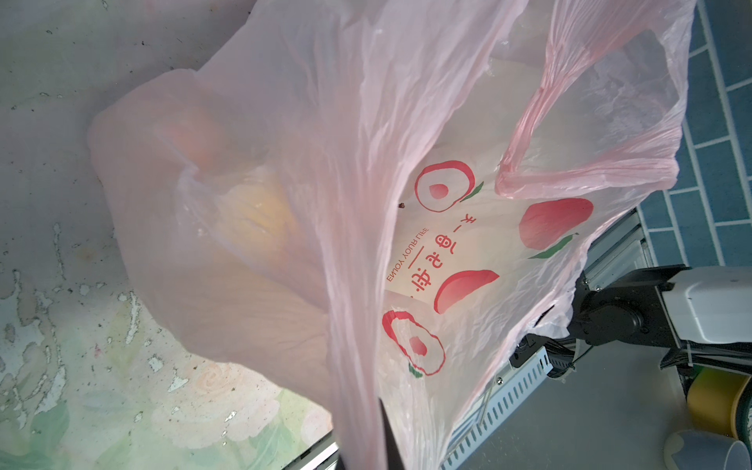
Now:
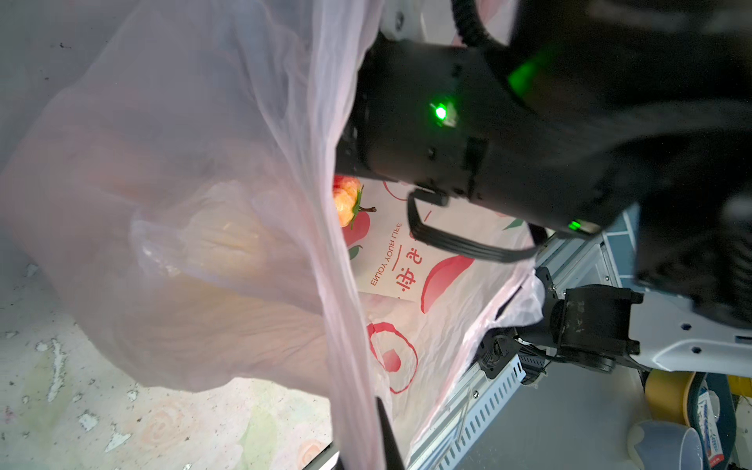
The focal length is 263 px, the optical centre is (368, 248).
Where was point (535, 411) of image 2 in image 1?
[561, 405]
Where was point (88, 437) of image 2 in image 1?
[155, 377]
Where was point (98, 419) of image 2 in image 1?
[163, 363]
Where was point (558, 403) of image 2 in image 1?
[587, 400]
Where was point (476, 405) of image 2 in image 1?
[499, 391]
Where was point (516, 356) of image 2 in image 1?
[543, 348]
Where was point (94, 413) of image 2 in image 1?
[161, 358]
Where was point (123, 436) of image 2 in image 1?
[182, 380]
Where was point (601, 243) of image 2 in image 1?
[641, 240]
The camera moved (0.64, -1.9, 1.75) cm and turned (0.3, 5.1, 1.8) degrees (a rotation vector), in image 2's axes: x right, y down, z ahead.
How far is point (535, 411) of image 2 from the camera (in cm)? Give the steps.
Same point in image 1: (561, 405)
Lens distortion: small, but non-square pixels can throw off triangulation
Depth ≈ 42.0 cm
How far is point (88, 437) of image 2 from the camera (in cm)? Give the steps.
Same point in image 1: (155, 377)
Lens distortion: small, but non-square pixels can throw off triangulation
Depth ≈ 19.6 cm
